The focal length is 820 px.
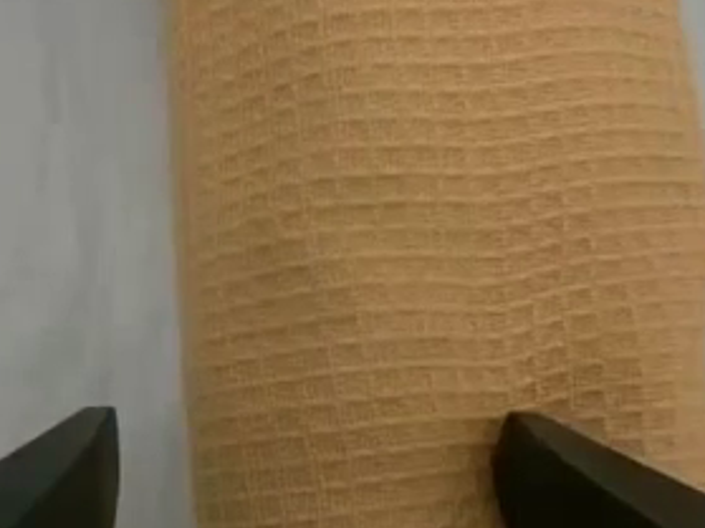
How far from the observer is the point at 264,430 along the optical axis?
110mm

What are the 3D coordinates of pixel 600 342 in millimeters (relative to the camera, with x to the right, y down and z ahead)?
(34, 11, 119)

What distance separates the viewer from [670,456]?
0.120 metres

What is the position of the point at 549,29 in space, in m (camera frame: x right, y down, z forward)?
(0.027, -0.033, 0.123)

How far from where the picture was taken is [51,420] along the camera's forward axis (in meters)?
0.137

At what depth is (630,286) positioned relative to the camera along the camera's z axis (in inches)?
4.79

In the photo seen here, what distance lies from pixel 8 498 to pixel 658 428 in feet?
0.290

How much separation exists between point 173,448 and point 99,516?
0.162 feet

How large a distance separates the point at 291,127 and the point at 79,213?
5.2 cm

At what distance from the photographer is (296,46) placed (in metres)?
0.115

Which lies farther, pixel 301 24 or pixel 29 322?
pixel 29 322

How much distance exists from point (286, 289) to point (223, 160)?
0.070 ft

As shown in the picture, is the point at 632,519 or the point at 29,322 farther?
the point at 29,322

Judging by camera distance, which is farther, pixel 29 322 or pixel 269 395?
pixel 29 322

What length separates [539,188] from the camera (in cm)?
11.9

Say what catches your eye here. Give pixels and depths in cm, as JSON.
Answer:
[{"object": "cloth", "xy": [440, 221], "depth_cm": 11.4}]

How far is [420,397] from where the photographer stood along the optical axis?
110 mm

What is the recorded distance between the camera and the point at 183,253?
4.82 inches
